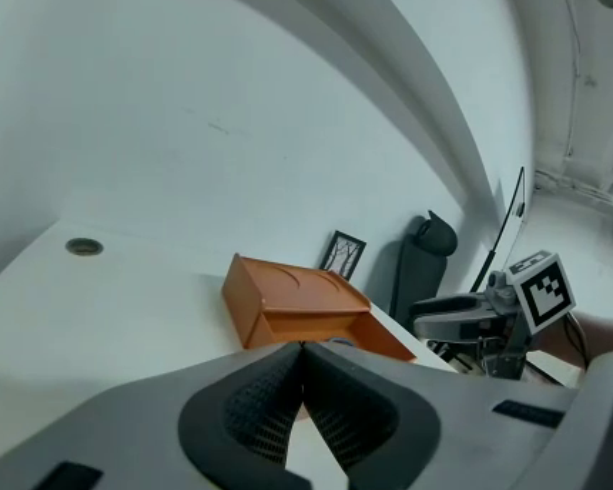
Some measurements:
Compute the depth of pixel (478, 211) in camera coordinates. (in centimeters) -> Approx. 159.0 cm.
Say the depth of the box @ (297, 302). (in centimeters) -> Approx. 33.7 cm.
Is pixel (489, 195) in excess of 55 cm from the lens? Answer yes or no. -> Yes.
